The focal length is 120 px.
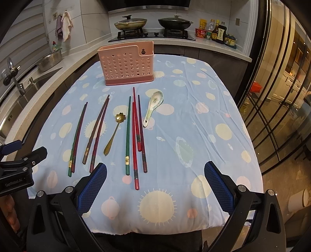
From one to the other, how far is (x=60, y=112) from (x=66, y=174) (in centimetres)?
24.6

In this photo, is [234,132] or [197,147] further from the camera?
[234,132]

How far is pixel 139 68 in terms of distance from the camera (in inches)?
14.62

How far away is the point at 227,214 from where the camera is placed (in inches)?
6.30

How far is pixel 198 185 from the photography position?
0.204 meters

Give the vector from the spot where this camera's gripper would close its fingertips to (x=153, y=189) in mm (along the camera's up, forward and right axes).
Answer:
(-72, 72, -7)

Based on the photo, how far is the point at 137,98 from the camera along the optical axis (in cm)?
35.6

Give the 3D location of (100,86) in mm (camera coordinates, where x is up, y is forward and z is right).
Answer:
(171, 407, -216)

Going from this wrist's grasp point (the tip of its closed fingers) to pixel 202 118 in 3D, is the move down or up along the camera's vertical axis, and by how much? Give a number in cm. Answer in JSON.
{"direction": "up", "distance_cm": 6.7}

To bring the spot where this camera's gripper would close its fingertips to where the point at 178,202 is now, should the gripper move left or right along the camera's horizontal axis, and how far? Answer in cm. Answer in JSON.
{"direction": "right", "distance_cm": 3.8}

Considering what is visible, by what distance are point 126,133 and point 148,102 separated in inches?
4.84

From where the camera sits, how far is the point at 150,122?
0.980 feet

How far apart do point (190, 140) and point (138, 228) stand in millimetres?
213

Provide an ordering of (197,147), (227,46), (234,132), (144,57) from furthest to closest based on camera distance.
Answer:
(227,46), (144,57), (234,132), (197,147)

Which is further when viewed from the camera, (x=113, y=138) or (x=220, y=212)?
(x=113, y=138)

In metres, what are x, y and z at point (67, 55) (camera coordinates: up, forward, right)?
(0.711, 0.726, -0.839)

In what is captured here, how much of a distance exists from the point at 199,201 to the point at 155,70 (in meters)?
0.498

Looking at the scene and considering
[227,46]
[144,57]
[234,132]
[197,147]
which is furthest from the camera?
[227,46]

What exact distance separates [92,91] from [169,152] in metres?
0.356

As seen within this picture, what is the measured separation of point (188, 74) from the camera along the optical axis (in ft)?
1.510

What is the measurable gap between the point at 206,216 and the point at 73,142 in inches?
13.57

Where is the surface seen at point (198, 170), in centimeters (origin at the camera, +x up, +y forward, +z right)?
(-8.1, 22.4, 8.4)

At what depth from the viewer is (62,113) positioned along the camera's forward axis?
323 millimetres

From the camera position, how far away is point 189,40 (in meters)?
0.763

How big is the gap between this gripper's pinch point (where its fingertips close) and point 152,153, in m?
0.120

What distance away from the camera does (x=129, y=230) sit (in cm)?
15.1

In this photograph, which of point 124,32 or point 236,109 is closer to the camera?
point 236,109
